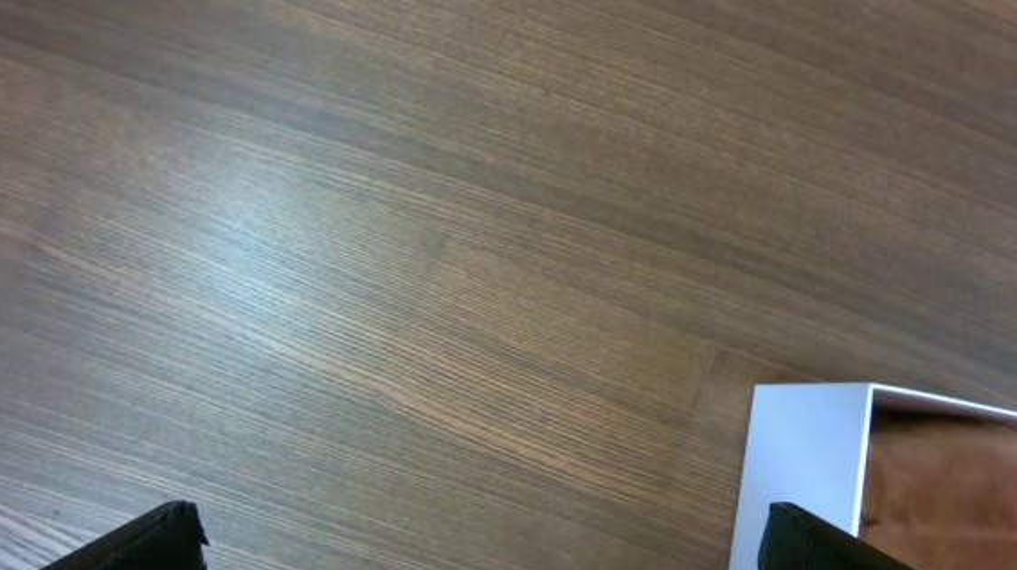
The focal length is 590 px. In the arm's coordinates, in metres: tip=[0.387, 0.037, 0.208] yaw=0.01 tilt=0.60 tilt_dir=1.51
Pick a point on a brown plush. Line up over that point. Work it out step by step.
Brown plush: at (962, 488)
Going straight down, the gripper lands at: (461, 443)
Error right in the image: about 0.213 m
Error up in the image: about -0.012 m
Image right, in the arm's axes = (cos(yaw), sin(yaw)) = (cos(0.01), sin(0.01)) = (1.000, 0.010)
Image up, in the arm's axes = (-sin(yaw), cos(yaw)) = (-0.010, 1.000)
Move = error right * image right + error up * image up = 0.213 * (1.000, 0.010) + (-0.012) * (-0.010, 1.000) = (0.213, -0.010) m
New position = tip + move = (0.387, 0.037) + (0.213, -0.010) = (0.600, 0.027) m
Distance to move = sqrt(0.213^2 + (-0.010)^2) = 0.213 m
Lined up to begin with (within 0.02 m)? 0.213 >= 0.02, so no
